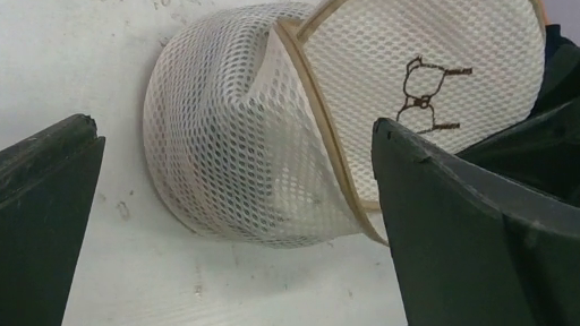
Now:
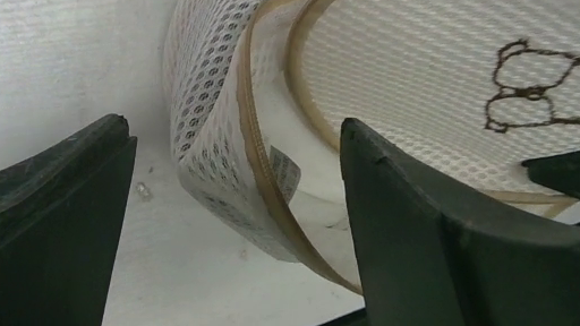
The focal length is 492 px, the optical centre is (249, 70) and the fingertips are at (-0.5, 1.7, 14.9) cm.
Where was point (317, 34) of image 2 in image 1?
[312, 49]
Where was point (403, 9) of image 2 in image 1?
[358, 32]
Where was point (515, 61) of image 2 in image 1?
[415, 73]
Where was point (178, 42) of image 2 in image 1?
[166, 82]
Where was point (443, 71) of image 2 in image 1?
[377, 82]
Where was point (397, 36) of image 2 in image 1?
[353, 53]
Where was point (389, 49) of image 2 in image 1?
[348, 63]
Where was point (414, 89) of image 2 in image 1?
[363, 94]
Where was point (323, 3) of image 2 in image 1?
[317, 22]
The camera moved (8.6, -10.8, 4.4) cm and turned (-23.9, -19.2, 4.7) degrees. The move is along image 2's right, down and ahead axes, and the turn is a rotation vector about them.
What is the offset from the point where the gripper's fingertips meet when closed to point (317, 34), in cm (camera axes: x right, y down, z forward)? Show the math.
Match in image 1: (312, 49)
Lens distortion: small
Corrected for the turn = (312, 49) rotated by (23.9, 19.2, -4.7) degrees = (505, -207)
Disparity in y = -207 - 34 = -241 px
Pixels from centre = -207 - 70 = -277 px
Depth = (focal length × move down - pixels from centre × move ahead) / disparity = (492 × (-10.8) - (-277) × 4.4) / (-241) = (-5313.6 - (-1218.8)) / (-241) = -4094.8 / (-241) = 17.0 cm
Right of the camera = (x - centre x) × depth / focal length = (317 - 249) × 17.0 / 492 = 2.3 cm
Down from the camera = (y - centre y) × depth / focal length = (34 - 70) × 17.0 / 492 = -1.2 cm
Offset = (right, down, depth) - fingertips = (2.3, -1.2, 17.0) - (-0.5, 1.7, 14.9) = (2.8, -2.9, 2.1) cm
Would the fingertips close on that exact spot? no
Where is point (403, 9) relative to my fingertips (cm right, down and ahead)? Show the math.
Match in image 1: (358, 32)
Lens distortion: small
Corrected for the turn = (358, 32) rotated by (23.9, 19.2, -4.7) degrees = (574, -244)
Disparity in y = -244 - 9 = -253 px
Pixels from centre = -244 - 70 = -314 px
Depth = (focal length × move down - pixels from centre × move ahead) / disparity = (492 × (-10.8) - (-314) × 4.4) / (-253) = (-5313.6 - (-1381.6)) / (-253) = -3932 / (-253) = 15.5 cm
Right of the camera = (x - centre x) × depth / focal length = (403 - 249) × 15.5 / 492 = 4.9 cm
Down from the camera = (y - centre y) × depth / focal length = (9 - 70) × 15.5 / 492 = -1.9 cm
Offset = (right, down, depth) - fingertips = (4.9, -1.9, 15.5) - (-0.5, 1.7, 14.9) = (5.4, -3.6, 0.6) cm
Would the fingertips close on that exact spot? no
